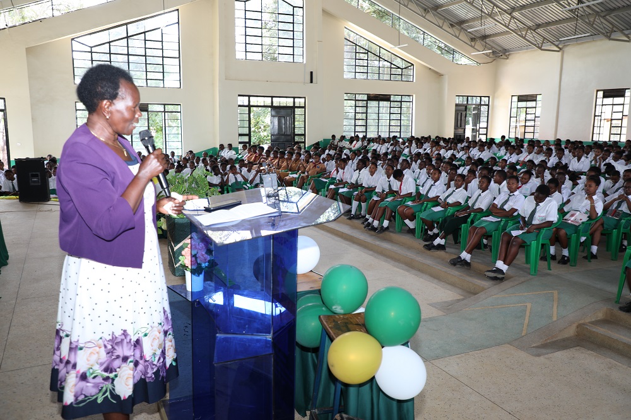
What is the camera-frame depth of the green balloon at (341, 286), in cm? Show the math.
Edge pixels: (344, 264), (344, 314)
Real size parallel to the image plane ≈ 23.9 cm
Apparent size = 314 - 264 = 50 px
Focal length ≈ 490 px
Distance = focal length × real size / apparent size = 490 × 23.9 / 50 = 234.2 cm
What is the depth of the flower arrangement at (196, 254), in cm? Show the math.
Edge pixels: (197, 232), (197, 275)
Real size parallel to the image plane ≈ 17.9 cm
Apparent size = 275 - 232 = 43 px
Distance = focal length × real size / apparent size = 490 × 17.9 / 43 = 204.0 cm
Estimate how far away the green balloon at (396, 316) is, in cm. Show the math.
Edge pixels: (391, 286), (391, 346)
Real size parallel to the image plane ≈ 24.6 cm
Apparent size = 346 - 286 = 60 px
Distance = focal length × real size / apparent size = 490 × 24.6 / 60 = 200.9 cm
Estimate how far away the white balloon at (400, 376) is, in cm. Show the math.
Edge pixels: (400, 345), (400, 400)
Real size parallel to the image plane ≈ 21.8 cm
Apparent size = 400 - 345 = 55 px
Distance = focal length × real size / apparent size = 490 × 21.8 / 55 = 194.2 cm
